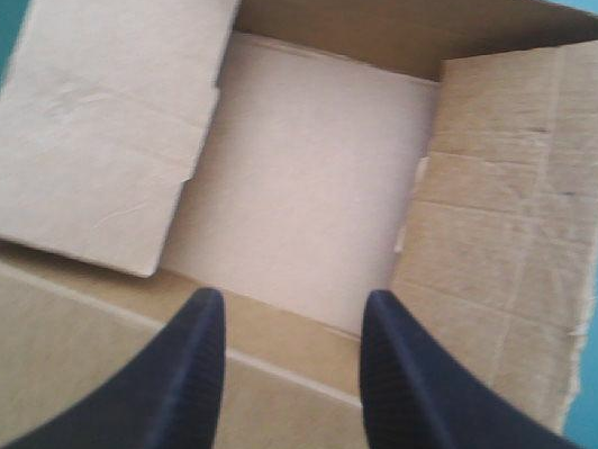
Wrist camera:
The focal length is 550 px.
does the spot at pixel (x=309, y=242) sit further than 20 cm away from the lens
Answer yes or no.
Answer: yes
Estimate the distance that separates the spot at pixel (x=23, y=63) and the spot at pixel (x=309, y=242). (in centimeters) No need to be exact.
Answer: 19 cm
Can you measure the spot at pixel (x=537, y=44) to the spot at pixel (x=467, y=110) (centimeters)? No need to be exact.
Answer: 5 cm
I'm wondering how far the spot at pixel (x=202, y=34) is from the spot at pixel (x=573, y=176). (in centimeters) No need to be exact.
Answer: 19 cm
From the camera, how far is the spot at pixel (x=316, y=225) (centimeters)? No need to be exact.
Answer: 35 cm
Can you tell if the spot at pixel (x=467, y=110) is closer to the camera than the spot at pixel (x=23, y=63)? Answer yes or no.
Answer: no
